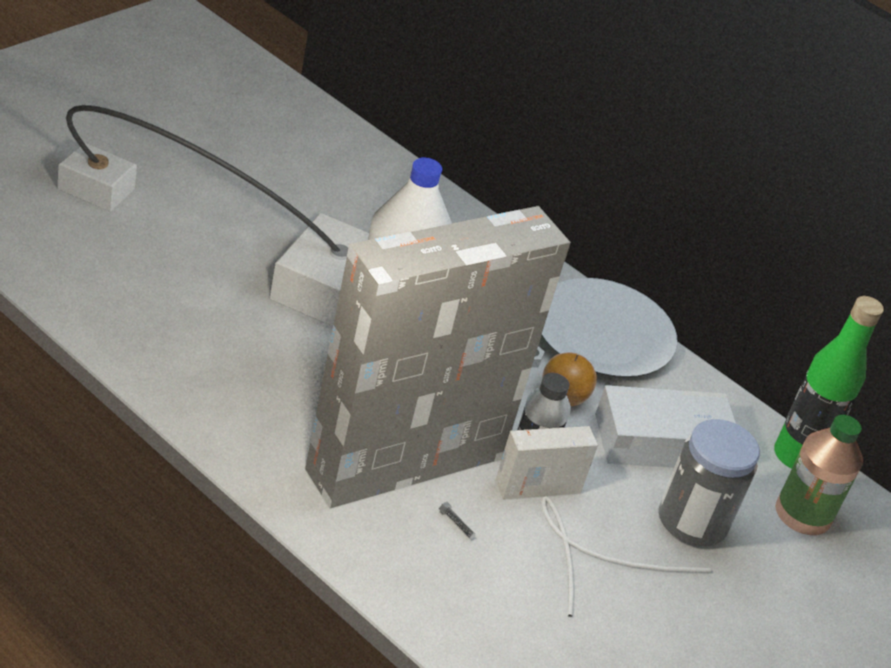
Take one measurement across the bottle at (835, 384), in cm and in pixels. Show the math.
True span ≈ 5.8 cm
Edge pixels: (808, 371), (856, 395)
Span in pixels = sqrt((856 - 808)^2 + (395 - 371)^2) = 54 px
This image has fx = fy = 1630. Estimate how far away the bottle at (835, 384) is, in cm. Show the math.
Depth = focal length * true span / span in pixels = 1630 * 5.8 / 54 = 175.1 cm
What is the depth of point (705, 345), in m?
2.393
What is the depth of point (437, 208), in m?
1.664
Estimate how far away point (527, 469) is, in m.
1.731
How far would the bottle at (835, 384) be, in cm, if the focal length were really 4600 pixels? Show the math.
Depth = focal length * true span / span in pixels = 4600 * 5.8 / 54 = 494.1 cm
